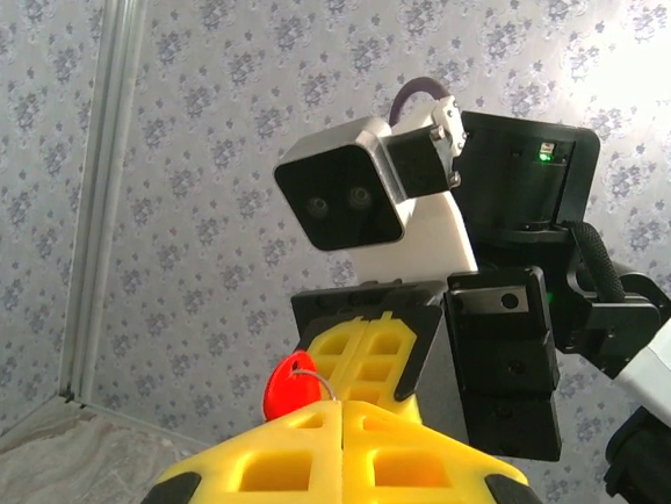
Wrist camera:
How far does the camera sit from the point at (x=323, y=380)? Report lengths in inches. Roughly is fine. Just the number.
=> 5
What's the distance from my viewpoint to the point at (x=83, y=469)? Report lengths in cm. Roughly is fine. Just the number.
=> 67
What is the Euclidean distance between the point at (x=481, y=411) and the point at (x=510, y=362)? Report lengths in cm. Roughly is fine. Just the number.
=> 2
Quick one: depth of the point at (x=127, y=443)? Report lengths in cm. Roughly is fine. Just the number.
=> 74
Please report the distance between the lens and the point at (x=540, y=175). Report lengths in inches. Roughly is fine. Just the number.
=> 9
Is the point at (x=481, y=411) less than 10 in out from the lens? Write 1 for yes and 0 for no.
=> 1
